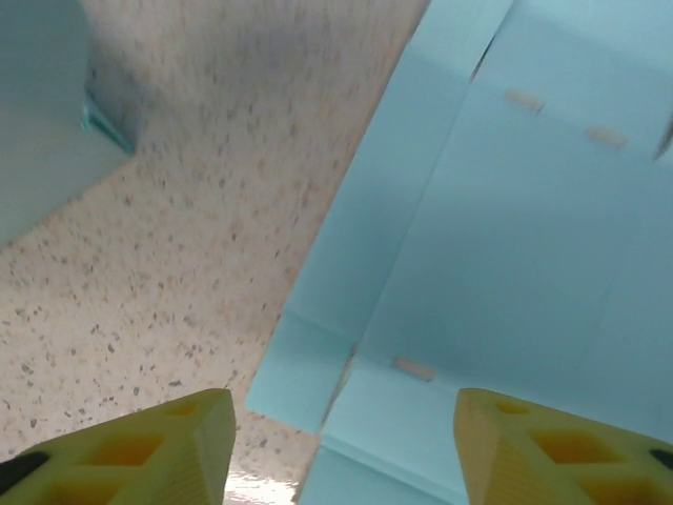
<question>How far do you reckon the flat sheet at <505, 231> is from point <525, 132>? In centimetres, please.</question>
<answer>approx 5.3 centimetres</answer>
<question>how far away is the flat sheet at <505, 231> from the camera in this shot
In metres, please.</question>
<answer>The depth is 0.199 metres.</answer>
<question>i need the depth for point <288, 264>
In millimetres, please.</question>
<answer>About 195 millimetres.</answer>
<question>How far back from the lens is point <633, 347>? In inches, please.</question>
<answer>Its depth is about 7.6 inches.</answer>
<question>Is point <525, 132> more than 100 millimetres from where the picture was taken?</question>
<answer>yes</answer>
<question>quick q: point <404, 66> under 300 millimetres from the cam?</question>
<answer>yes</answer>
